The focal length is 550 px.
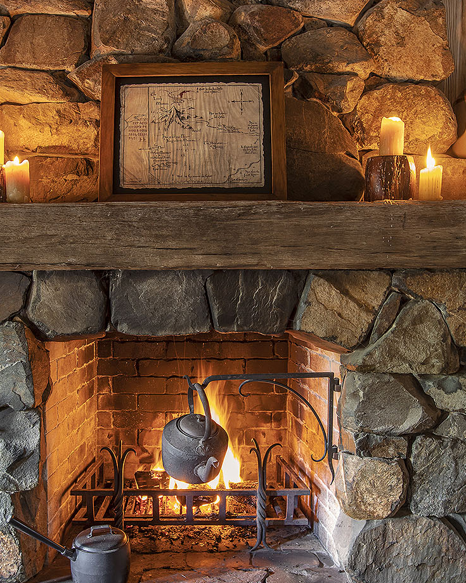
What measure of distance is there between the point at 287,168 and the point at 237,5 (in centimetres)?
60

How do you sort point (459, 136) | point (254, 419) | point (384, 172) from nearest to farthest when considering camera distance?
point (384, 172)
point (459, 136)
point (254, 419)

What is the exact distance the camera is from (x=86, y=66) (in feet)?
6.07

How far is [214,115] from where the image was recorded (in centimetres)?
178

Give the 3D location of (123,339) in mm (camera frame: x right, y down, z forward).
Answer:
(-490, 215, 2422)

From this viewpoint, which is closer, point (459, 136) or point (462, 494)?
point (462, 494)

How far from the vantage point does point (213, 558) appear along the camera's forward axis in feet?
6.15

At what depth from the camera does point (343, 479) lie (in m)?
1.73

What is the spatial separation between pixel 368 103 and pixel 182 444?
1.31 meters

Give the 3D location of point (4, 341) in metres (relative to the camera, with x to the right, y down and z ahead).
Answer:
(-0.69, 0.15, 1.61)

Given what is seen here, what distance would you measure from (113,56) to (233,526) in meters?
1.75

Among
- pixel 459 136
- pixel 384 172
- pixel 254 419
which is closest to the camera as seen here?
pixel 384 172

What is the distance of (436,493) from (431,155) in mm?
1065

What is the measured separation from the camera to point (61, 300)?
1610 mm

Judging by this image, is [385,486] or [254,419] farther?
[254,419]

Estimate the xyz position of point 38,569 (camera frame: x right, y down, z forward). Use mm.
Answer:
(-629, 898, 1713)

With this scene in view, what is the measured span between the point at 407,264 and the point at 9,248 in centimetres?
112

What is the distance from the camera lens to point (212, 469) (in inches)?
70.4

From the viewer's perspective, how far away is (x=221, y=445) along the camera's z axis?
1.81 metres

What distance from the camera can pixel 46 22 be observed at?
1.85 meters

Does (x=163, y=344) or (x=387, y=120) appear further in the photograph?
(x=163, y=344)

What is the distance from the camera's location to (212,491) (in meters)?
1.95

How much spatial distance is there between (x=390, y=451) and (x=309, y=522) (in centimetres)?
59
